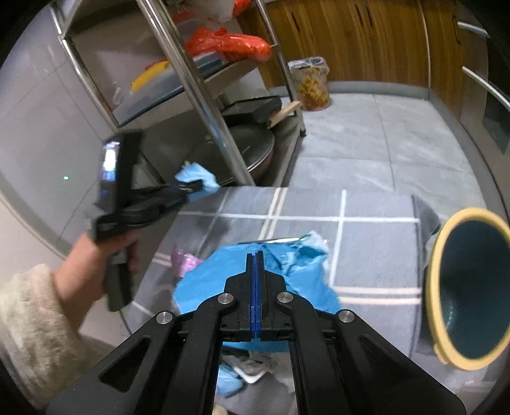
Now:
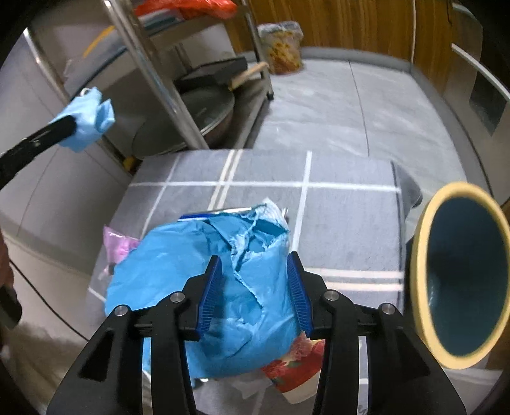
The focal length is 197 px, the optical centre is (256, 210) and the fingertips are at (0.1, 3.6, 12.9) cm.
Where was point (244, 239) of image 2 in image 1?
[292, 256]
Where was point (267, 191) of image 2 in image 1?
[310, 225]
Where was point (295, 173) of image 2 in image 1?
[332, 209]
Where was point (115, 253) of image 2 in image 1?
[183, 269]
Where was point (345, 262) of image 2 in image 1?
[373, 281]
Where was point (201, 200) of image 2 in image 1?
[252, 230]
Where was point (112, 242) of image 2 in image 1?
[181, 260]
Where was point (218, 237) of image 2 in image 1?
[272, 259]
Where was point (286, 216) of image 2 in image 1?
[326, 245]
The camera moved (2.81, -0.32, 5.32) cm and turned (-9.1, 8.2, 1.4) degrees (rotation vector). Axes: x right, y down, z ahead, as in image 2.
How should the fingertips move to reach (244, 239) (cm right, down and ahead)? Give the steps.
Same point in image 1: (292, 256)
Lens distortion: too large to triangulate
Estimated depth: about 13.5 cm
Right of the camera = (x - centre x) * depth / focal length = (244 - 256) * 13.5 / 197 = -0.8 cm
Down from the camera = (y - centre y) * depth / focal length = (239 - 210) * 13.5 / 197 = 2.0 cm
From the fingertips = (right, down, depth) - fingertips = (-0.8, 2.0, 13.5) - (0.1, 3.6, 12.9) = (-0.9, -1.6, 0.6) cm
Between the fingers? maybe
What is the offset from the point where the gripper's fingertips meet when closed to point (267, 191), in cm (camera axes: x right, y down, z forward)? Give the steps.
Same point in image 1: (310, 225)
Lens distortion: too large to triangulate
Estimated depth: about 27.4 cm
Right of the camera = (x - centre x) * depth / focal length = (267 - 256) * 27.4 / 197 = 1.5 cm
Down from the camera = (y - centre y) * depth / focal length = (191 - 210) * 27.4 / 197 = -2.6 cm
From the fingertips = (right, down, depth) - fingertips = (1.5, -2.6, 27.4) - (0.1, 3.6, 12.9) = (1.4, -6.2, 14.5) cm
Between the fingers? no
